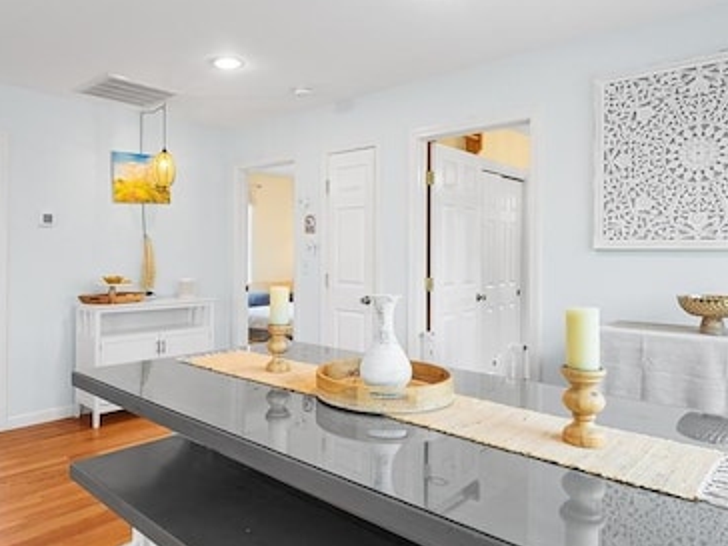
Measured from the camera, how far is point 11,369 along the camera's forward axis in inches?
153

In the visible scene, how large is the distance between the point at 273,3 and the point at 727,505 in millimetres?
2534

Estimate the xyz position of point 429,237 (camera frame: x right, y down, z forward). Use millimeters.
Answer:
(427, -237, 3920)

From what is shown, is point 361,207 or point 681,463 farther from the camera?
point 361,207

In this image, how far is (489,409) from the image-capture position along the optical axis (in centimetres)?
158

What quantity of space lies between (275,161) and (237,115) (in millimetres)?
472

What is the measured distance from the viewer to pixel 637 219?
2.92 m

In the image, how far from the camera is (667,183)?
282 centimetres

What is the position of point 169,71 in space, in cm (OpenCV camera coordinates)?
(-121, -124, 353)

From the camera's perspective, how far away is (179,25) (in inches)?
113

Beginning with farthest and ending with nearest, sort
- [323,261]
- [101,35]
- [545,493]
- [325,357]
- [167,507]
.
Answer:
[323,261] > [101,35] > [325,357] > [167,507] > [545,493]

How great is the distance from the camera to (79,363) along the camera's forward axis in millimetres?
4171

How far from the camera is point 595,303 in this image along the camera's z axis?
3.08 metres

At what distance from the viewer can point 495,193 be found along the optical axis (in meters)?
4.76

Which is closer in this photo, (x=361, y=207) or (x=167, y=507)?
(x=167, y=507)

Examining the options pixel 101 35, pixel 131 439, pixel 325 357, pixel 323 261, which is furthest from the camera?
pixel 323 261

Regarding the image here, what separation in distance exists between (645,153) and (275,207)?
560 cm

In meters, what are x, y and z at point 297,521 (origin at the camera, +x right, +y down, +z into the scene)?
(-0.19, 0.70, 1.60)

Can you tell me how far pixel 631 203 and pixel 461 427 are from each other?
2.00 metres

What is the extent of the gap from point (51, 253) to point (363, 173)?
2.34 m

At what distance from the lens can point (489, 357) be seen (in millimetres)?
4660

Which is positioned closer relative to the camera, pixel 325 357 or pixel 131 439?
pixel 325 357

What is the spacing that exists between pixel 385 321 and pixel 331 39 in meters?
2.02
